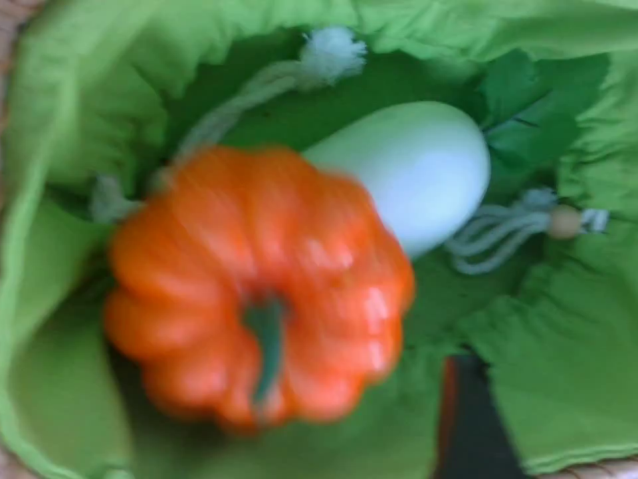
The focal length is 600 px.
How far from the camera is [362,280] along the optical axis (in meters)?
0.15

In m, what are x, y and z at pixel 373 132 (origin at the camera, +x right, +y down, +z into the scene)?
(0.019, -0.038, 0.212)

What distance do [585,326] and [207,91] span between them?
0.591 ft

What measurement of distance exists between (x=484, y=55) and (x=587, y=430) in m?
0.14

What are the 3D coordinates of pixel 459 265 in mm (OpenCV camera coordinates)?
(64, 12, 270)

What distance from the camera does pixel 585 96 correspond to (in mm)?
238

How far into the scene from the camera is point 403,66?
9.70 inches

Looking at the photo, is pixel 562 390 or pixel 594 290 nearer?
pixel 562 390

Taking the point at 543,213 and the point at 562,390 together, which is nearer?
the point at 562,390

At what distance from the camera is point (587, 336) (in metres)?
0.24

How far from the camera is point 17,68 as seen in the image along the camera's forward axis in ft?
0.37

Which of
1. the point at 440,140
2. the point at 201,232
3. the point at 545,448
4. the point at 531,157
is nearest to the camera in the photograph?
the point at 201,232

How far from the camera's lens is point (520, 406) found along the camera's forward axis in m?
0.21

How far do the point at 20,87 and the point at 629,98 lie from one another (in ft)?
0.74

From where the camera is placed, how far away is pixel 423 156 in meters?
0.21

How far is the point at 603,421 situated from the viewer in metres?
0.20

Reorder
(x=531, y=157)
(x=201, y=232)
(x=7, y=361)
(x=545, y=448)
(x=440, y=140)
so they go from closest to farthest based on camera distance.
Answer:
(x=7, y=361) → (x=201, y=232) → (x=545, y=448) → (x=440, y=140) → (x=531, y=157)

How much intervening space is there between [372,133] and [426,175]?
2.4 cm

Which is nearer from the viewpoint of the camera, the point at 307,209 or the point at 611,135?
the point at 307,209

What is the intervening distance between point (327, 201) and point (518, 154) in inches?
5.21

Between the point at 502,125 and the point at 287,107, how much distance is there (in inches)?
3.55

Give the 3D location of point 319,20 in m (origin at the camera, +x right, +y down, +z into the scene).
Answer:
(0.000, -0.076, 0.211)

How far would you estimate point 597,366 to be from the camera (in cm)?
23.0
